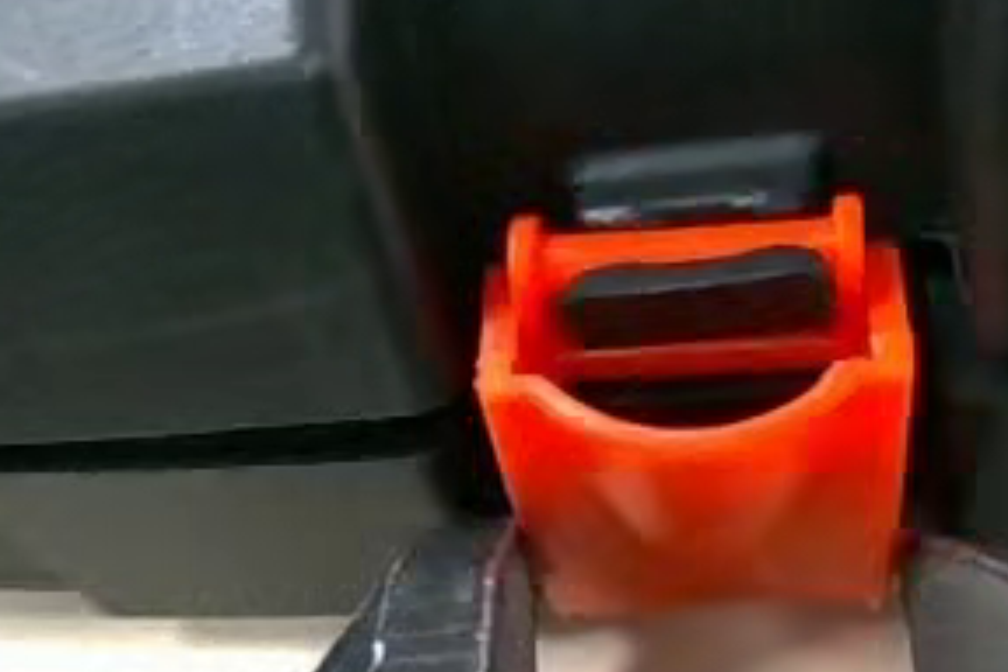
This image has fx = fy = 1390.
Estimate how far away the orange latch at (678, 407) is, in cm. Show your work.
True size ≈ 2.7 cm
Opposite edges: (489, 416), (912, 398)
Size in the image = sqrt((912 - 489)^2 + (416 - 398)^2) = 423 px
Depth = focal length * true size / size in the image = 1390 * 2.7 / 423 = 8.9 cm
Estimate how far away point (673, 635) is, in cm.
12.1
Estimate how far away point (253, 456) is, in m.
0.10
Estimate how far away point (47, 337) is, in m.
0.09
